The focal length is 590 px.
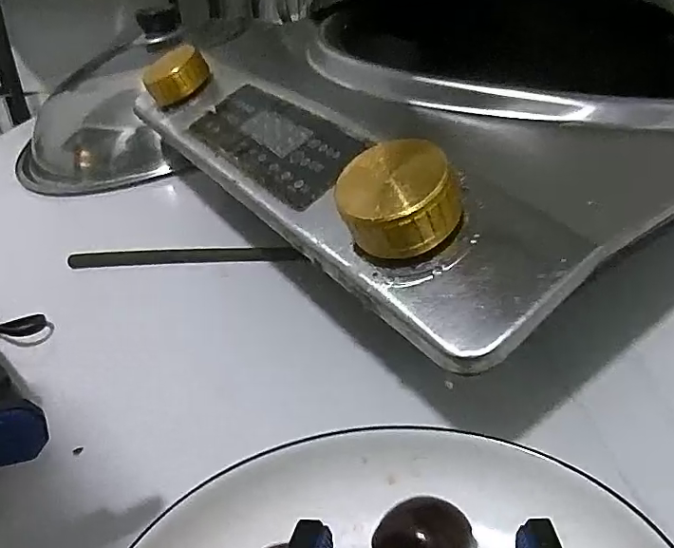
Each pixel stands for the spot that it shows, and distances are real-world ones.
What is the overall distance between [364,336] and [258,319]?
0.054 meters

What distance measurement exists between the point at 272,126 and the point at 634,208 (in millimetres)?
170

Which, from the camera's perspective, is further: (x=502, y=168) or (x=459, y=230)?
(x=502, y=168)

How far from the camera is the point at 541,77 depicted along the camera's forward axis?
250 mm

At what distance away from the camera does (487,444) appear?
16.8cm

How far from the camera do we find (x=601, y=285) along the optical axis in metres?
0.269

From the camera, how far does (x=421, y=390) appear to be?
232 mm

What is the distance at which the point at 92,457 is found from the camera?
0.741ft

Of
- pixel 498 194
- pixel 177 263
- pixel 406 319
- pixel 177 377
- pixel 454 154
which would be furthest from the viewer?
pixel 177 263

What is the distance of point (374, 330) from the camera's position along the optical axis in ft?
0.862

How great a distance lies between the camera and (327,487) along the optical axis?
177mm

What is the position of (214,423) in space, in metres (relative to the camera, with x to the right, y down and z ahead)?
(-0.052, 0.060, 0.232)

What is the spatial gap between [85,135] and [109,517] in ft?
1.227

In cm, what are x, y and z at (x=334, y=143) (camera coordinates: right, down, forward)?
(-0.2, -5.6, 24.9)

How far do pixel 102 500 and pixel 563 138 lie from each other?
23.8cm

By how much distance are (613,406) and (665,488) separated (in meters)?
0.043

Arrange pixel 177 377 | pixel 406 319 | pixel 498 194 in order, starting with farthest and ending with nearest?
1. pixel 177 377
2. pixel 498 194
3. pixel 406 319

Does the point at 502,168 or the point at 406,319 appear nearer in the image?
the point at 406,319

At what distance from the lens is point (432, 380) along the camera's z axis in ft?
0.772

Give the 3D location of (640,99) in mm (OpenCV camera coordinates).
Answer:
(131, -84, 231)

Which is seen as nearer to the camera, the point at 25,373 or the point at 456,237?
the point at 456,237

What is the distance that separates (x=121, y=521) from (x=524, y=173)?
20.1 centimetres

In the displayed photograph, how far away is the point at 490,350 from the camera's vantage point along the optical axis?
0.159m
